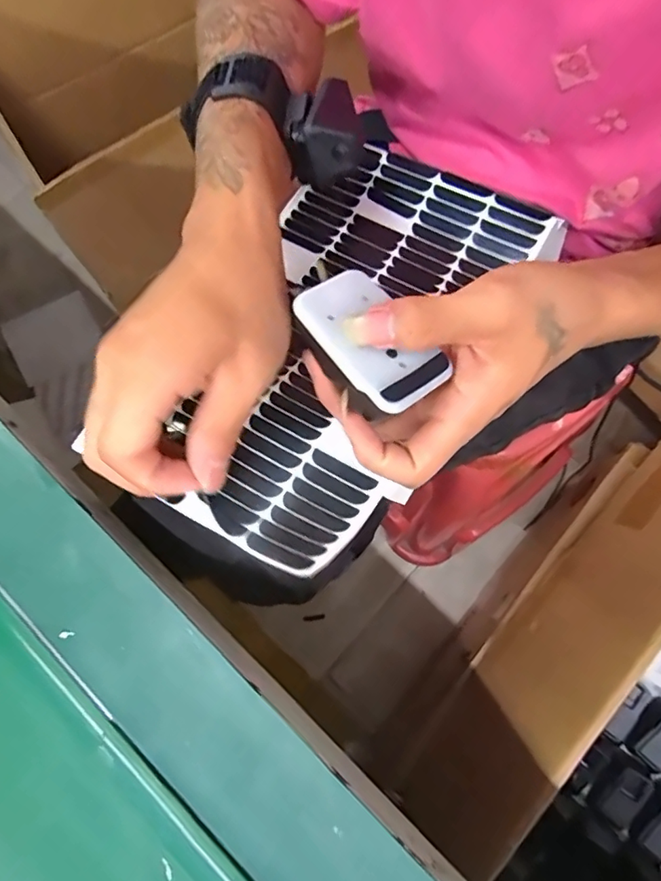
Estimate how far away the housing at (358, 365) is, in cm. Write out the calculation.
Edge pixels: (320, 283), (416, 403)
Actual size ≈ 6.8 cm
Size in pixels = sqrt((416 - 320)^2 + (403 - 283)^2) = 154 px
Focal length ≈ 540 px
Depth = focal length * actual size / size in pixels = 540 * 6.8 / 154 = 23.8 cm
